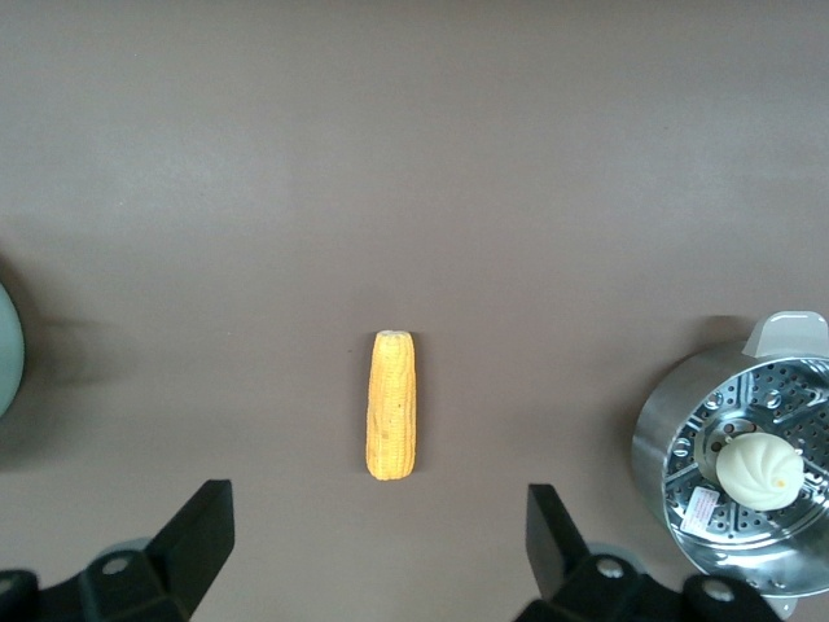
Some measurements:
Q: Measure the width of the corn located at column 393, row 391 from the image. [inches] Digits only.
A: 1.9
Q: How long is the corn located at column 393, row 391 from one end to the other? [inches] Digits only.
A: 6.1
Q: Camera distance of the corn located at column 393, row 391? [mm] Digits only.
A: 506
